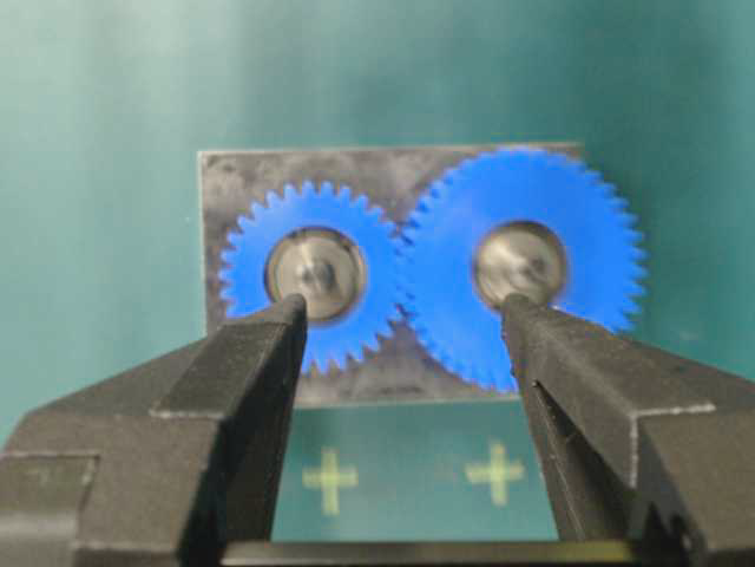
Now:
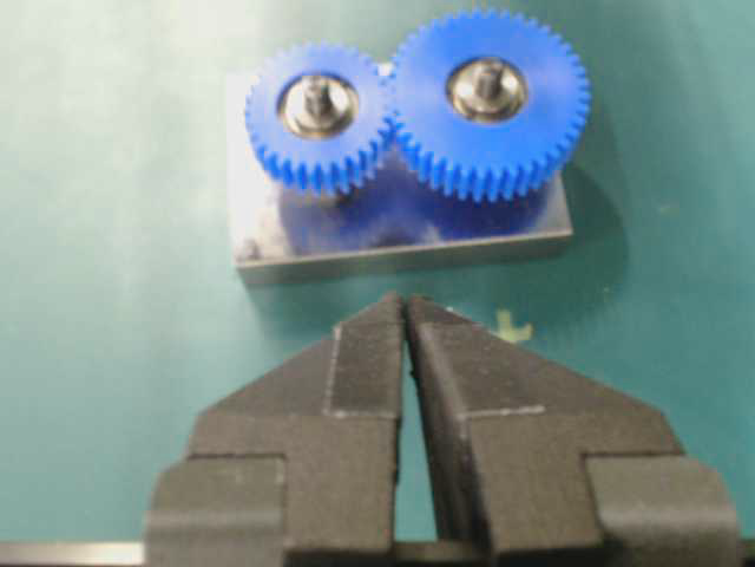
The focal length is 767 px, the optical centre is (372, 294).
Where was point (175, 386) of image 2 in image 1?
hidden
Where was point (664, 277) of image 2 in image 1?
hidden
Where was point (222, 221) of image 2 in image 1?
[189, 310]
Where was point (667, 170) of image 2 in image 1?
[698, 289]
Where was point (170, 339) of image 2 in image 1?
hidden
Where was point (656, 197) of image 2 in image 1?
[679, 323]
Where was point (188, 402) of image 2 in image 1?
hidden
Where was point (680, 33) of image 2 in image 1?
[754, 102]
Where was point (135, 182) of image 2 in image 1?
[83, 248]
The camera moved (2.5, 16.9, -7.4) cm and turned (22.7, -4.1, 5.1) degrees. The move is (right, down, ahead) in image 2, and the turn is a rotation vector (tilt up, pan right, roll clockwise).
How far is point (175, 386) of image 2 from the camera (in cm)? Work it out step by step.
In image 1: hidden, so can't triangulate
Estimated depth ≈ 33.8 cm
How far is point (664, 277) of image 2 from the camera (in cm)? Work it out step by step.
In image 1: hidden, so can't triangulate
Estimated depth ≈ 35.0 cm
